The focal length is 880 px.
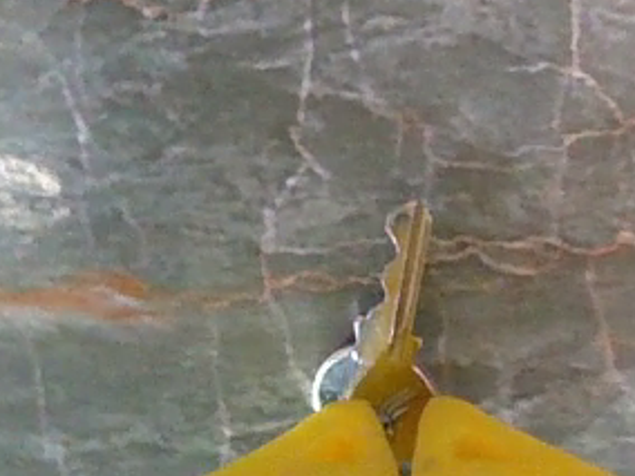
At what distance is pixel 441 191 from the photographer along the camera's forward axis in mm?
88

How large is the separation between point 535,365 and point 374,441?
25mm

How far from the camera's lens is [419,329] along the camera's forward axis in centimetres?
9.7

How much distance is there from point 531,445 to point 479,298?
0.019 metres

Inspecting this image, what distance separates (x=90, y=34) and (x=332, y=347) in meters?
0.041

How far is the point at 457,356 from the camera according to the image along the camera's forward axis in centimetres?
9.8

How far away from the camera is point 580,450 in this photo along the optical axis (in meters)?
0.106

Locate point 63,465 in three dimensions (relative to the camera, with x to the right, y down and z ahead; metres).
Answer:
(-0.028, 0.025, 0.105)

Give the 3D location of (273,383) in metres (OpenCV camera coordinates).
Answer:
(-0.004, 0.016, 0.100)

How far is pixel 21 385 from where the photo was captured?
99mm

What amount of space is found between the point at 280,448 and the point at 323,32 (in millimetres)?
38

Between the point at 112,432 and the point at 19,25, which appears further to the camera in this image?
the point at 112,432

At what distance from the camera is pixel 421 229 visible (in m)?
0.090

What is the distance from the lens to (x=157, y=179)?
8.7cm

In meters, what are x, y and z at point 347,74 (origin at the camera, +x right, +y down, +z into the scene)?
(0.003, -0.015, 0.082)

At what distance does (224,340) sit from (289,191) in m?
0.019

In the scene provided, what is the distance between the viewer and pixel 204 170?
8.7 centimetres

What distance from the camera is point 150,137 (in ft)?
0.278

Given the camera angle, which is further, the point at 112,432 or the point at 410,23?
the point at 112,432

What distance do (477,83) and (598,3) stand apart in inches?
0.54
